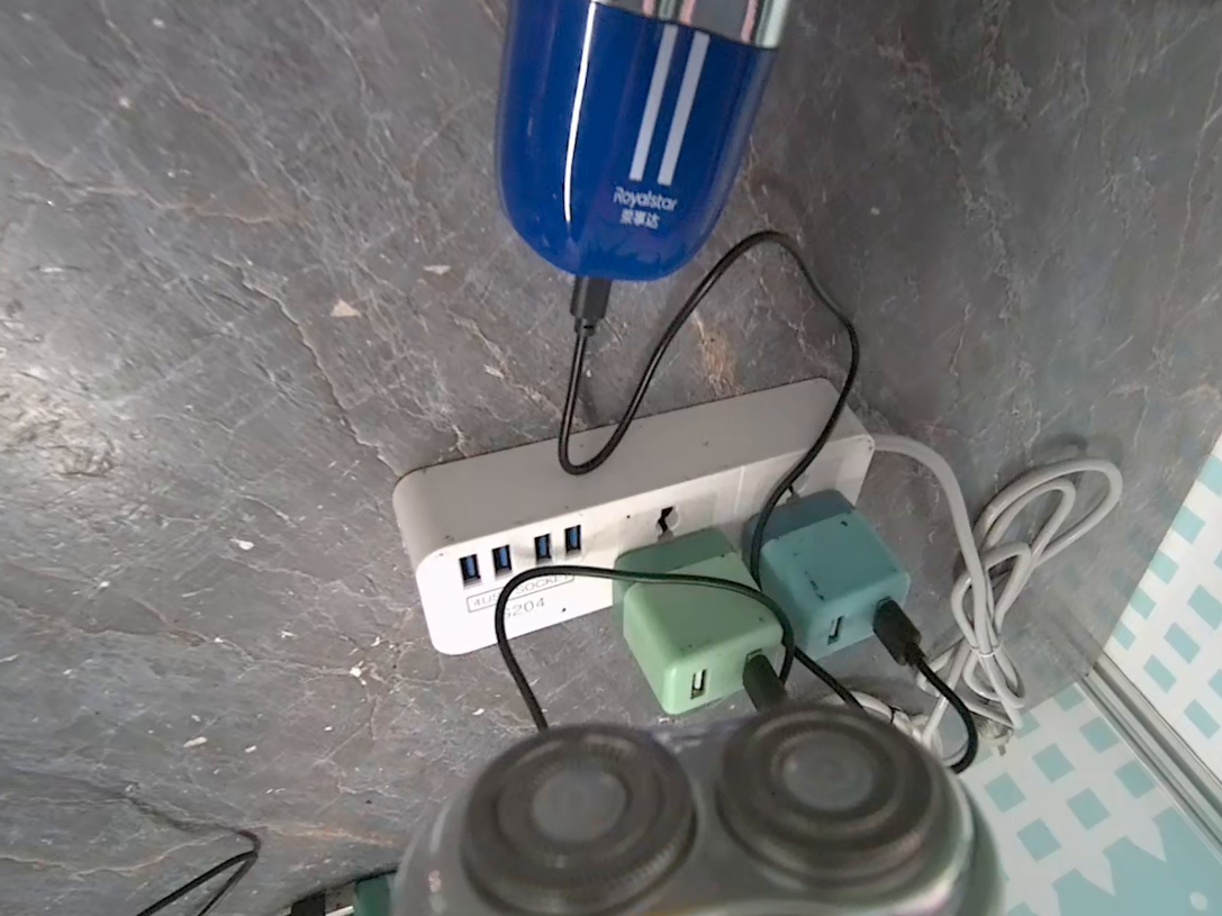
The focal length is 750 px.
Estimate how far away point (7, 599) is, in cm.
19.3
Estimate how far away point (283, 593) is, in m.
0.23
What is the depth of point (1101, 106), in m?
0.25
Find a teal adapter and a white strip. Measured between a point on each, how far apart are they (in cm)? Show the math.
Teal adapter: pixel (829, 570), depth ≈ 24.5 cm
White strip: pixel (702, 41), depth ≈ 14.5 cm
Difference across the image ≈ 10.8 cm
Depth difference = 24.5 − 14.5 = 10.0 cm
Total distance = √(difference across the image² + depth difference²) = √(10.8² + 10.0²) = 14.7 cm
